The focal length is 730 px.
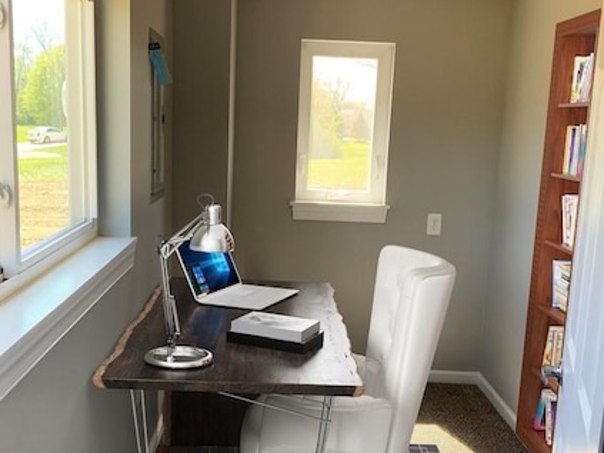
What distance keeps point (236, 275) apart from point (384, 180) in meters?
1.34

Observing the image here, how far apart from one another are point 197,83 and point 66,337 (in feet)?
6.34

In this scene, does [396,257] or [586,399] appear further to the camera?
[396,257]

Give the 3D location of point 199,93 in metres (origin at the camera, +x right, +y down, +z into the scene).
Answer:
(-0.48, -0.61, 3.45)

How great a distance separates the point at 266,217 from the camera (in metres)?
3.99

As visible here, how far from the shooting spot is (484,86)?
3.94m

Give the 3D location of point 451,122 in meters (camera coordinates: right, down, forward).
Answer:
(0.80, -0.55, 3.96)

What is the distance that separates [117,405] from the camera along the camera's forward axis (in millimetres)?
2404

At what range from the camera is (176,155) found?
347 centimetres

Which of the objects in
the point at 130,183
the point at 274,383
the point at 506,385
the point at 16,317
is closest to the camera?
the point at 16,317

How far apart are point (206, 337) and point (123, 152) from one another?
0.70 meters

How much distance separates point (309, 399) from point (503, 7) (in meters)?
2.49

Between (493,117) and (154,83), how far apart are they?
1.92 m

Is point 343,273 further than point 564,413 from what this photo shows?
Yes

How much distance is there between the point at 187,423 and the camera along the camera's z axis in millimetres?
3127

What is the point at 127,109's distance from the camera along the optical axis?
243 cm

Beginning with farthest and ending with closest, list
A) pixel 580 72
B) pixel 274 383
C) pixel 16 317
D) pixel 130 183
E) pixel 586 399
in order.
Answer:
1. pixel 580 72
2. pixel 130 183
3. pixel 274 383
4. pixel 16 317
5. pixel 586 399

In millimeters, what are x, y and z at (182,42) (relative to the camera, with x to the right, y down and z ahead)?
(-546, -836, 3396)

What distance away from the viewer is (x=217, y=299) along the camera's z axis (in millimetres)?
2664

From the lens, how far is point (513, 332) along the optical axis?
3.64 metres

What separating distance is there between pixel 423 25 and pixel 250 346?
236cm

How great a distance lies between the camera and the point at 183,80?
343 cm

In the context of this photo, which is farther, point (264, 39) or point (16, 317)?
point (264, 39)
